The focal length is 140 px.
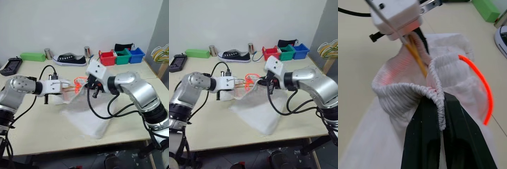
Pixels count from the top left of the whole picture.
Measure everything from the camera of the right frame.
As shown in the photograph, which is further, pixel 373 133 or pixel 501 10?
pixel 501 10

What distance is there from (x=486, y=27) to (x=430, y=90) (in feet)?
2.193

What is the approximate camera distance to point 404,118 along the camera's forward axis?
0.097 meters

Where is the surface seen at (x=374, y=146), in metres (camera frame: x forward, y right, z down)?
(0.232, -0.081, 0.105)

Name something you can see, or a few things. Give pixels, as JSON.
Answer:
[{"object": "bright orange-red cord", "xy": [487, 86]}]

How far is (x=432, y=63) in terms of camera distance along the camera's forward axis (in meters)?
0.095

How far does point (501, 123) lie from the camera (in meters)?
0.340

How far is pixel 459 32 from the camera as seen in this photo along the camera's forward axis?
1.699ft

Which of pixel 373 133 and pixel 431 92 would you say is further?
pixel 373 133

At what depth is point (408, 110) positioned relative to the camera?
93 millimetres

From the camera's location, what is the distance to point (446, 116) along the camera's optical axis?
6.7 centimetres

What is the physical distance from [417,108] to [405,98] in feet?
0.054

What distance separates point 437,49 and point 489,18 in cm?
39.1

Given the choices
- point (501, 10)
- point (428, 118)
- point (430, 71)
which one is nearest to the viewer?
point (428, 118)

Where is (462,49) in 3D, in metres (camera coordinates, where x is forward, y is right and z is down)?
(0.432, 0.123, -0.109)

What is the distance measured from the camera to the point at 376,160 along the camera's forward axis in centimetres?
21.7

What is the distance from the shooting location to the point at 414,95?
8.2cm
